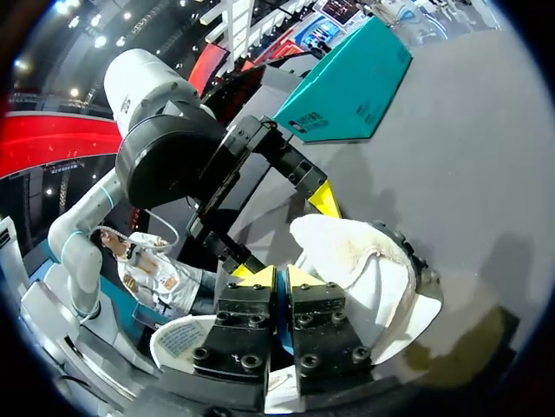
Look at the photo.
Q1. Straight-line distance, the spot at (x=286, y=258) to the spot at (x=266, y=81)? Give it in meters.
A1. Close to 0.742 meters.

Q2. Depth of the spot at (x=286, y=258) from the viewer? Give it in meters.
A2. Looks like 0.315 meters.

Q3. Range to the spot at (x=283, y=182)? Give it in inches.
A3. Estimated at 23.0 inches.

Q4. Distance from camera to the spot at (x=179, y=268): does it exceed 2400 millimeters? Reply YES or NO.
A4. NO

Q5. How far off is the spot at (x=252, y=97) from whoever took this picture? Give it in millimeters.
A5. 2212 millimeters or so.

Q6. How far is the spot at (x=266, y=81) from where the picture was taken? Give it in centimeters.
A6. 69.6 centimeters.

